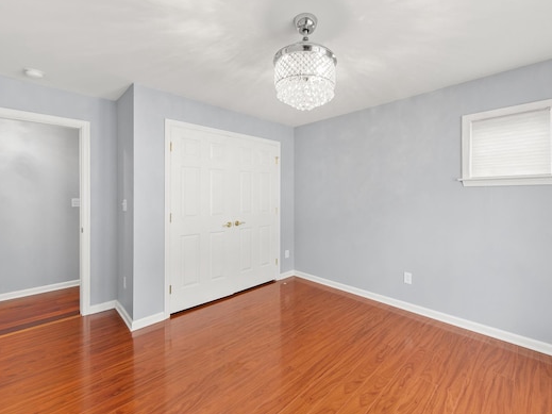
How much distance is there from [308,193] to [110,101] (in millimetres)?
2845

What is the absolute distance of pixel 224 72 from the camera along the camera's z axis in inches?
98.4

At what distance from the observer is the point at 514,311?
2.38 meters

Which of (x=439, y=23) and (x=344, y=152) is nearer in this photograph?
(x=439, y=23)

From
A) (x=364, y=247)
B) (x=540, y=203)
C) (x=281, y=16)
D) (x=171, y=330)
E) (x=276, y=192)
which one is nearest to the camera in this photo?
(x=281, y=16)

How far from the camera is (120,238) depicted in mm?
3330

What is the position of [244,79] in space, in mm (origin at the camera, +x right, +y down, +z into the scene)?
(-298, -1239, 2621)

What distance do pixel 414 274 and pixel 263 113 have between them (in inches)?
109

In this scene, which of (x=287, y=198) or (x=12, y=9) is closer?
(x=12, y=9)

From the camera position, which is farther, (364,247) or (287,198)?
(287,198)

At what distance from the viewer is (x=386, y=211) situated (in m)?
3.29

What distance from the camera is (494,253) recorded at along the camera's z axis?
247 centimetres

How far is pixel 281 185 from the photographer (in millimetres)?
4359

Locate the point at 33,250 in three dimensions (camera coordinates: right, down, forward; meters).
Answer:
(-3.19, 0.56, 3.97)

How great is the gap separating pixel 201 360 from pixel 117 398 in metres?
0.59

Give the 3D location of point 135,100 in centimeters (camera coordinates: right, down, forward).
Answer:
(-141, -109, 287)

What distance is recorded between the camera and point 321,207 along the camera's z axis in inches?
161

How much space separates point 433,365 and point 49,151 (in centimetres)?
514

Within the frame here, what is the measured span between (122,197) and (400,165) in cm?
319

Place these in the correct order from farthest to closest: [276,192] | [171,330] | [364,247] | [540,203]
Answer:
1. [276,192]
2. [364,247]
3. [171,330]
4. [540,203]

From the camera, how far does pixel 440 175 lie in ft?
9.14

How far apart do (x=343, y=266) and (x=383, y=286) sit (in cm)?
62

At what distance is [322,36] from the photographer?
185cm
